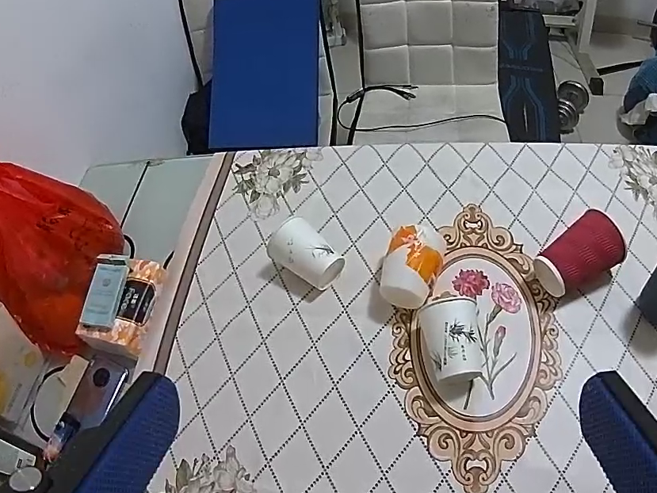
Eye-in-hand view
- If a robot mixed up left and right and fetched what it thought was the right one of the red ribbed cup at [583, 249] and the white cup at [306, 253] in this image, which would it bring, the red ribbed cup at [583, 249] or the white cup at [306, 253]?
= the white cup
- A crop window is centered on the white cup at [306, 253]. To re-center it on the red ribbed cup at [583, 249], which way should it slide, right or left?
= right
